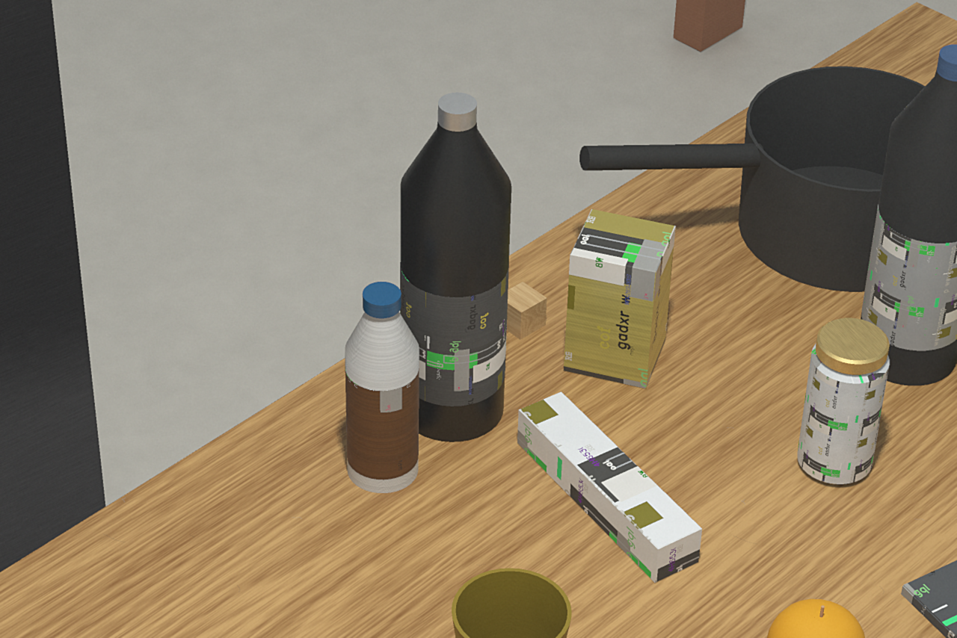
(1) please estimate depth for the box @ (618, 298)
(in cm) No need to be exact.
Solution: 201cm
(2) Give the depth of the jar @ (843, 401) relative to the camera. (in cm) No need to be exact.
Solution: 191cm
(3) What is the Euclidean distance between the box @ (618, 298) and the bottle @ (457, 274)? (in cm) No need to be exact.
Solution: 18cm
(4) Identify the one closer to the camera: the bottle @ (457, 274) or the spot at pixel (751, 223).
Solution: the bottle @ (457, 274)
